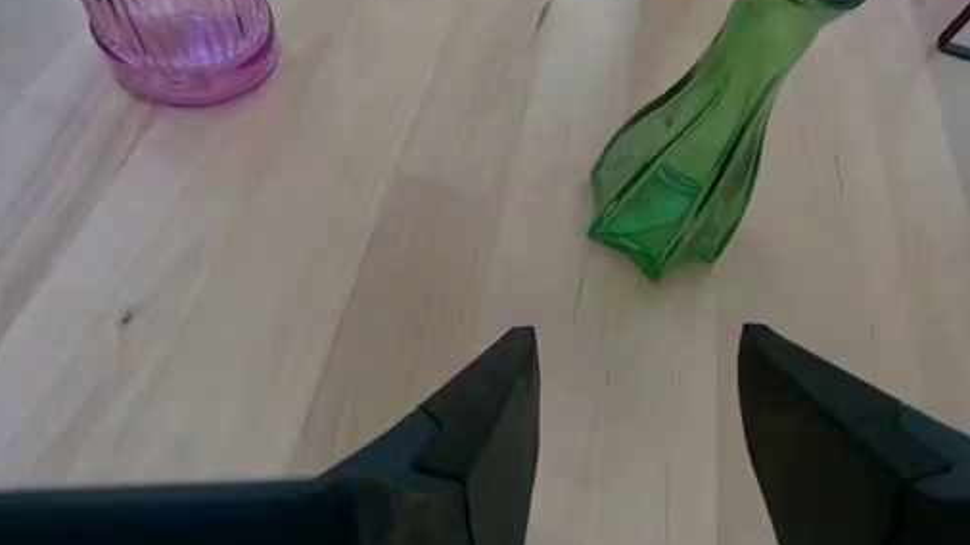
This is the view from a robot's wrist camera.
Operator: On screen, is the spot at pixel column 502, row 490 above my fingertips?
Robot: No.
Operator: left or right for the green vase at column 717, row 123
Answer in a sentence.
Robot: It's right for the green vase at column 717, row 123.
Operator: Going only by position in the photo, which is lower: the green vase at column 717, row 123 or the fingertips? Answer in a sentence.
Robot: The fingertips are lower in the photo.
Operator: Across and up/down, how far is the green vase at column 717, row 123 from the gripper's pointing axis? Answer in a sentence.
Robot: The gripper should go 3.7 centimetres right and 2.4 centimetres up.
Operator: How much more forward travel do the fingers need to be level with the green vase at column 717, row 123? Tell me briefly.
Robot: About 11.2 centimetres, forward only.
